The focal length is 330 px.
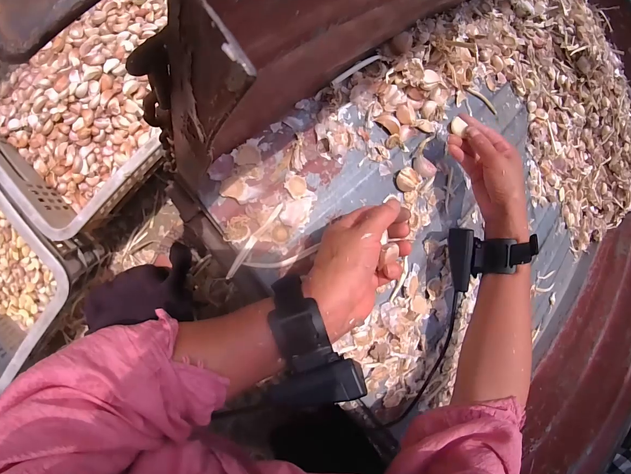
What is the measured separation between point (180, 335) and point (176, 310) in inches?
2.63

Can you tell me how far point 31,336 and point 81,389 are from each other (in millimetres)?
297

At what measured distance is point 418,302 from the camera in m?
0.385

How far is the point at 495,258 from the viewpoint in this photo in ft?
1.016

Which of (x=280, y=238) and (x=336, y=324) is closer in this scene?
(x=336, y=324)

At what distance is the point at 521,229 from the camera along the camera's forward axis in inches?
11.63

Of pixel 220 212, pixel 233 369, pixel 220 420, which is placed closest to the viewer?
pixel 233 369

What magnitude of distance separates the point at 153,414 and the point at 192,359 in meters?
0.050

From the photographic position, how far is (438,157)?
40.2 centimetres

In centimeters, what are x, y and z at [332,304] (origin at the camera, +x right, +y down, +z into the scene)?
(1.3, 4.7, 23.0)

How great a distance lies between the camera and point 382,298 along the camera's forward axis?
0.362 meters

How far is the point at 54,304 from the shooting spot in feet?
1.069

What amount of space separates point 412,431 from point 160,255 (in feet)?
1.865

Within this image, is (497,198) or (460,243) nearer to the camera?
(497,198)

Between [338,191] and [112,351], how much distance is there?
256mm

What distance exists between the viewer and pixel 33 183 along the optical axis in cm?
37.2

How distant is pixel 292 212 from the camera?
1.016 feet

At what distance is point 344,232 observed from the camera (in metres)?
0.265

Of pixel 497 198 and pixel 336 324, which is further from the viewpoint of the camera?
pixel 497 198

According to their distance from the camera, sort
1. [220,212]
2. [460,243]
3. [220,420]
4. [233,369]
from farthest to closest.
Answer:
1. [220,420]
2. [460,243]
3. [220,212]
4. [233,369]

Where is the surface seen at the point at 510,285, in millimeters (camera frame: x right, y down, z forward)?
(201, 50, 295)

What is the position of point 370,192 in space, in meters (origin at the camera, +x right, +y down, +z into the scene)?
(0.060, -0.048, 0.355)

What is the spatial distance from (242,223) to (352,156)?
13.9 cm
